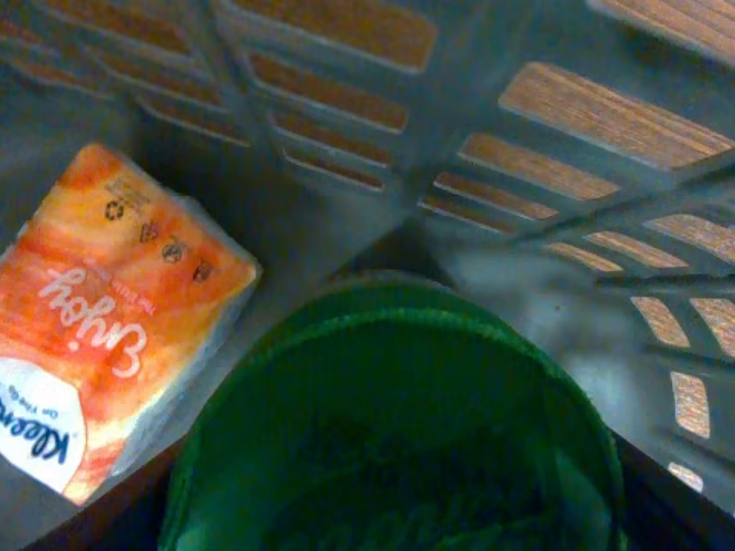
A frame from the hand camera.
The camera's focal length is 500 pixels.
Need depth of the point at (457, 276) from the camera. -> Approx. 14.7 centimetres.
Which is nearer to us in this shot, the point at (365, 101) or the point at (660, 334)? -> The point at (365, 101).
How far does the point at (334, 136) lie from the point of view of this shot? -> Approx. 10.1 centimetres.
How far is the point at (334, 136) to the point at (212, 100)? -> Approx. 2.7 centimetres.
Need to know the nearer one: the point at (372, 86) or the point at (212, 100). -> The point at (372, 86).
Where along the depth axis is the point at (570, 339), counting from the camera? -> Approx. 14.8 centimetres.
